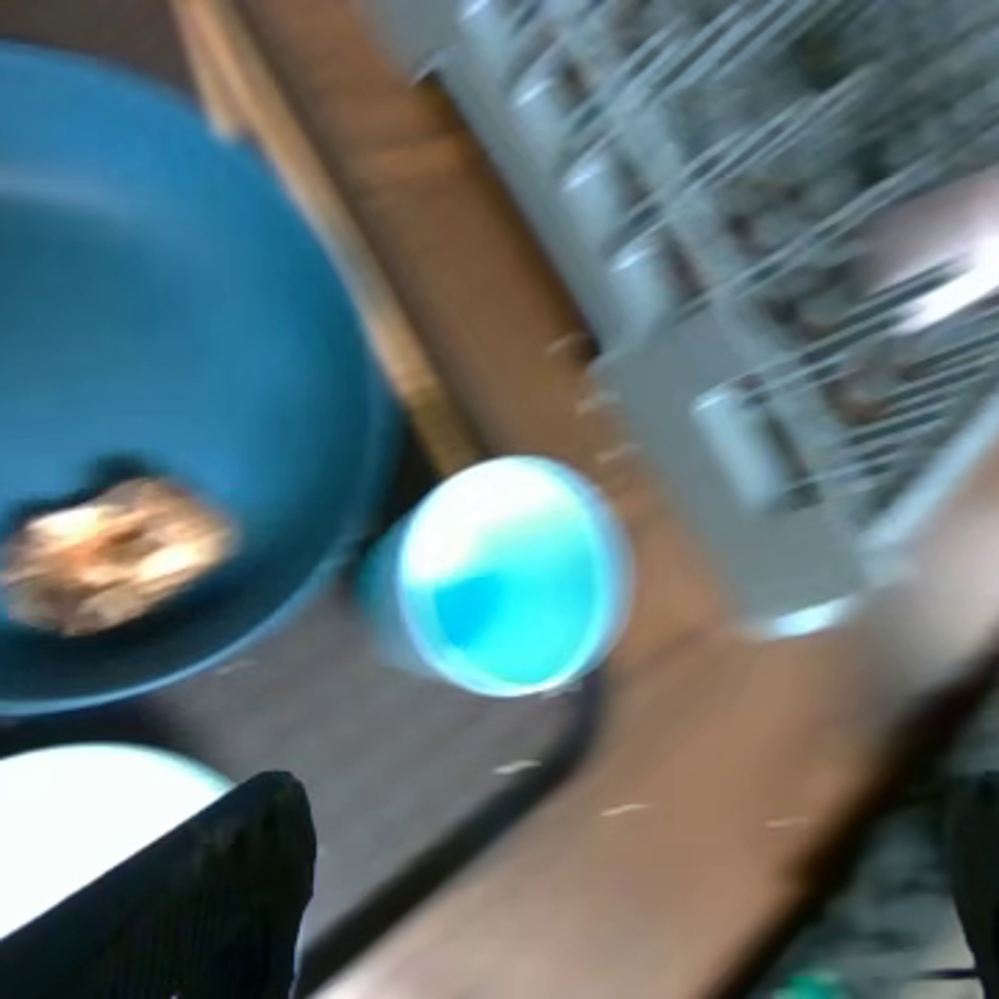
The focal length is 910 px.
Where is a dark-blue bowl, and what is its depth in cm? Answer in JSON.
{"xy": [48, 306], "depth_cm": 30.9}
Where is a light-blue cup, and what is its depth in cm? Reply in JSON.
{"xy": [498, 570], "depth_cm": 34.9}
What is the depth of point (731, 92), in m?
0.507
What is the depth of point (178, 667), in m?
0.272
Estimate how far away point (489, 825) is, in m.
0.365
